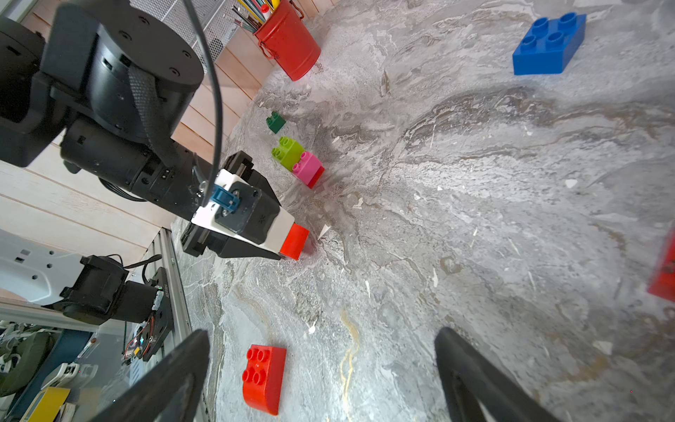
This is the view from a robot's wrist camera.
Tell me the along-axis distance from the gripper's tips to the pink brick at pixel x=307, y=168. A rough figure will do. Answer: 9 inches
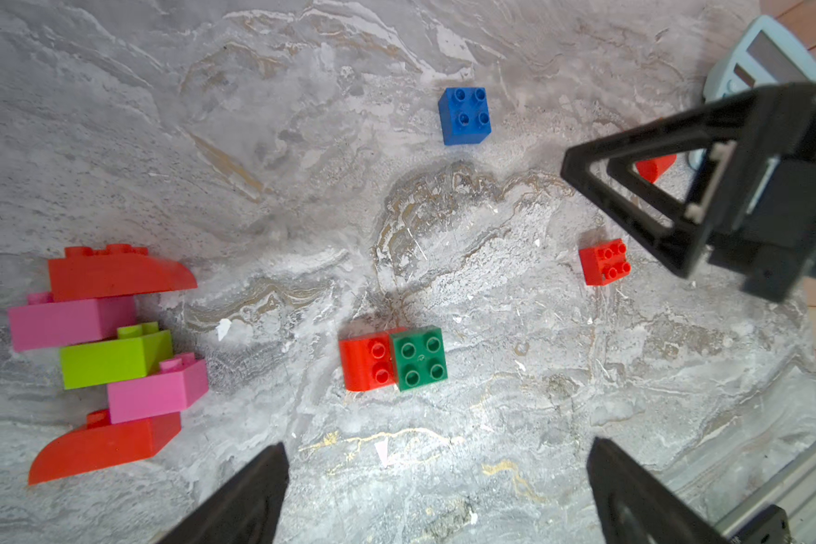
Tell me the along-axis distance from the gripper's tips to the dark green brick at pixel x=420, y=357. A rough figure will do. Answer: 4 inches
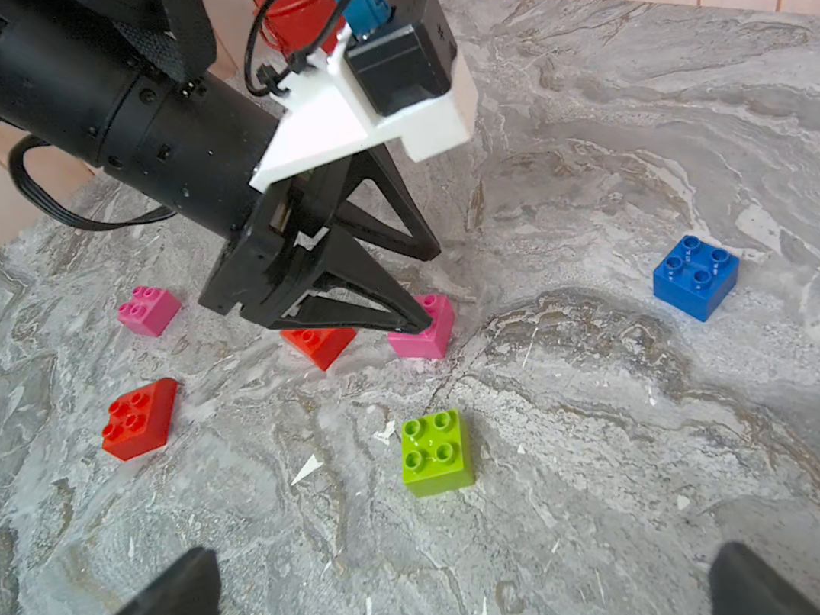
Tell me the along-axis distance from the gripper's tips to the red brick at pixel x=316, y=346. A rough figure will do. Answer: 9 inches
